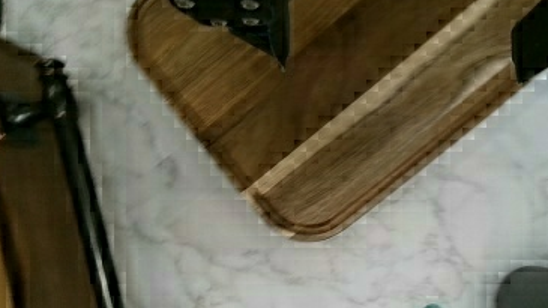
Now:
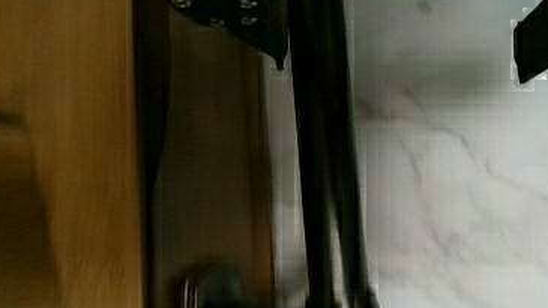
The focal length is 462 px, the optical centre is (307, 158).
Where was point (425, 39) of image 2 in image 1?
[171, 200]
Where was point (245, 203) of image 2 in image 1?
[83, 307]
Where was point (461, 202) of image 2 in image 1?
[199, 281]
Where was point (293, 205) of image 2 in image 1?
hidden
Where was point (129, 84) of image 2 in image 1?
[4, 288]
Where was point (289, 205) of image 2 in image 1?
hidden
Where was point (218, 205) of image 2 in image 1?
out of view
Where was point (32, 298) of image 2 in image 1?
out of view
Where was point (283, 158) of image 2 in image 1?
hidden
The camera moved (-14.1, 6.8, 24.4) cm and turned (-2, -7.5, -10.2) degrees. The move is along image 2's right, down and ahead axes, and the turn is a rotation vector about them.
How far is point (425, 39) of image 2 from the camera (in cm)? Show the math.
Same point in image 1: (171, 200)
Lens distortion: small
Corrected for the turn = (171, 200) rotated by (2, 7.5, 10.2) degrees = (231, 164)
Shift in x = 231 - 425 = -194 px
Pixels from centre = 231 - 307 = -76 px
Depth = (focal length × move right - pixels from centre × move ahead) / shift = (462 × (-14.1) - (-76) × 24.4) / (-194) = (-6514.2 - (-1854.4)) / (-194) = -4659.8 / (-194) = 24.0 cm
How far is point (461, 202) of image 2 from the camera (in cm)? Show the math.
Same point in image 1: (199, 281)
Lens distortion: small
Corrected for the turn = (199, 281) rotated by (2, 7.5, 10.2) degrees = (244, 246)
Shift in x = 244 - 461 = -217 px
Pixels from centre = 244 - 307 = -63 px
Depth = (focal length × move right - pixels from centre × move ahead) / shift = (462 × (-14.1) - (-63) × 24.4) / (-217) = (-6514.2 - (-1537.2)) / (-217) = -4977 / (-217) = 22.9 cm
